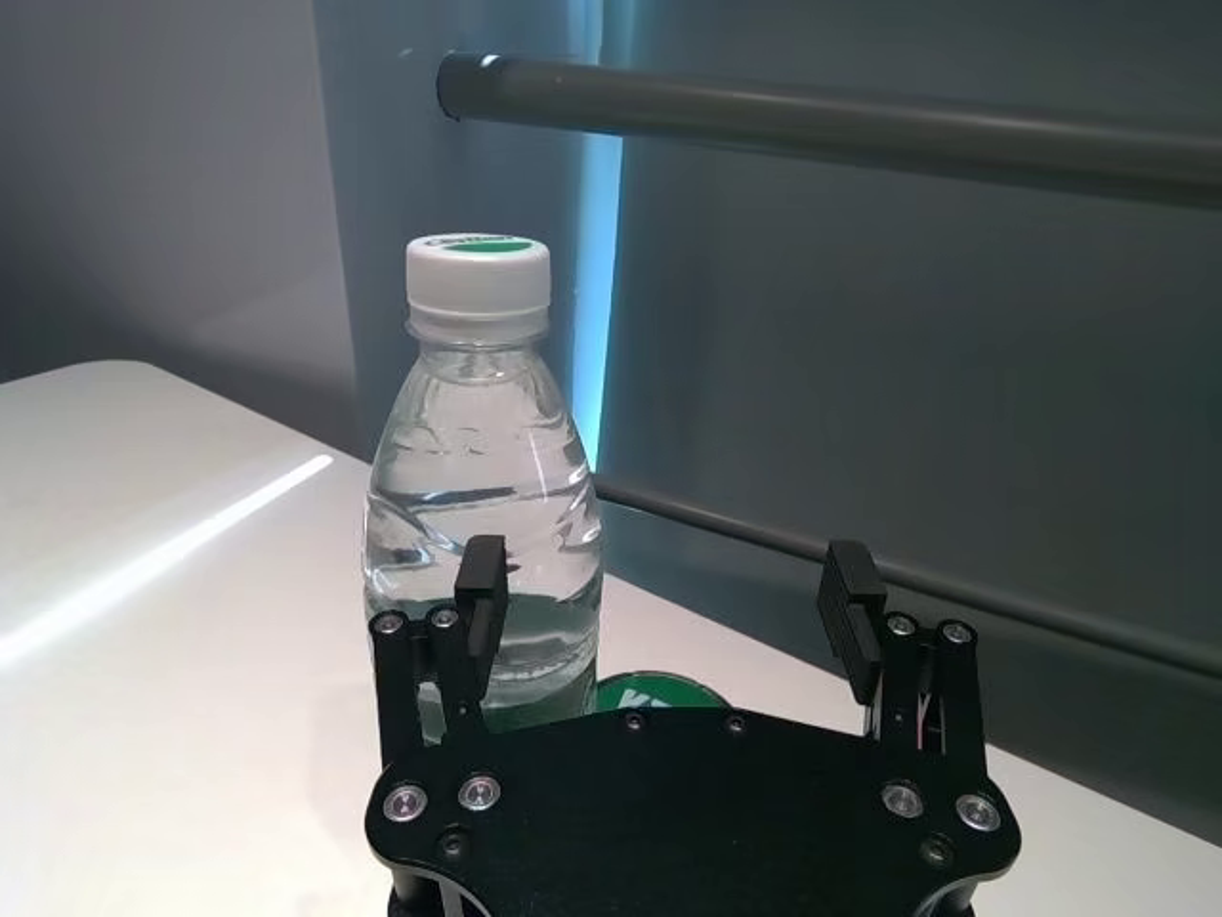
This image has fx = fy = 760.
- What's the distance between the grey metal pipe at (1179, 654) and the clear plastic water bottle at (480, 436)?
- 67.4 cm
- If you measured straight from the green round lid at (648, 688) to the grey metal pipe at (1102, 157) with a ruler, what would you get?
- 41.5 cm
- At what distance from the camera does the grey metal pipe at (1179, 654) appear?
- 59.9 cm
